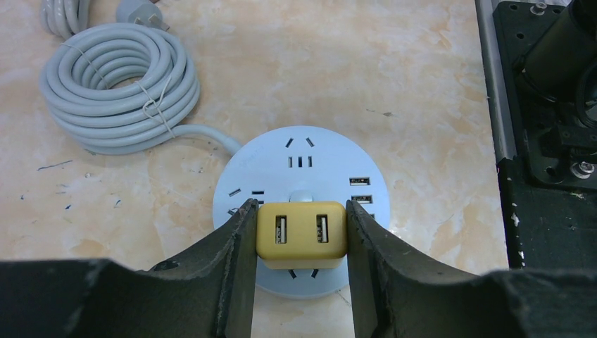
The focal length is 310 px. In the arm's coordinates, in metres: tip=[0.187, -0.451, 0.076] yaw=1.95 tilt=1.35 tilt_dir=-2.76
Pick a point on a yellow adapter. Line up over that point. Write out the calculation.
Yellow adapter: pixel (301, 227)
Spot straight below the gripper: (303, 208)
Error right in the picture: about 0.000 m
Error up in the picture: about -0.014 m
Picture right, in the arm's axes = (cos(yaw), sin(yaw)) = (cos(1.95), sin(1.95)) = (-0.370, 0.929)
Picture up, in the arm's axes = (-sin(yaw), cos(yaw)) = (-0.929, -0.370)
Move = error right * picture right + error up * picture up = 0.000 * (-0.370, 0.929) + (-0.014) * (-0.929, -0.370) = (0.013, 0.005) m
New position = tip + move = (0.187, -0.451) + (0.013, 0.005) = (0.200, -0.446) m
Distance to move = sqrt(0.013^2 + 0.005^2) = 0.014 m
Lined up already (within 0.02 m)? 0.014 < 0.02, so yes
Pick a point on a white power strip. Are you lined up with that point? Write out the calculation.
White power strip: pixel (297, 165)
Spot straight below the gripper: (303, 208)
Error right in the picture: about -0.004 m
Error up in the picture: about 0.040 m
Picture right, in the arm's axes = (cos(yaw), sin(yaw)) = (cos(1.95), sin(1.95)) = (-0.370, 0.929)
Picture up, in the arm's axes = (-sin(yaw), cos(yaw)) = (-0.929, -0.370)
Move = error right * picture right + error up * picture up = -0.004 * (-0.370, 0.929) + 0.040 * (-0.929, -0.370) = (-0.036, -0.019) m
New position = tip + move = (0.187, -0.451) + (-0.036, -0.019) = (0.151, -0.470) m
Distance to move = sqrt((-0.036)^2 + (-0.019)^2) = 0.041 m
Lined up (within 0.02 m)? 0.041 >= 0.02, so no
